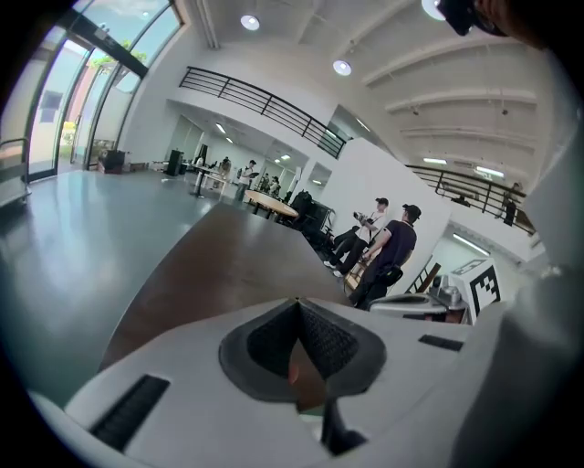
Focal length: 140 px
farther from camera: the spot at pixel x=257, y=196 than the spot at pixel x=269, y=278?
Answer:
yes
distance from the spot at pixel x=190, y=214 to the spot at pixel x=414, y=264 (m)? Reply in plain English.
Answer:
Straight-line distance, the spot at pixel x=190, y=214 to the spot at pixel x=414, y=264: 4.16 m.
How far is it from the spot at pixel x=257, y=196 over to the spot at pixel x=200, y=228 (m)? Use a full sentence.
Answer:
A straight line from the spot at pixel x=257, y=196 to the spot at pixel x=200, y=228 would be 1.84 m long.
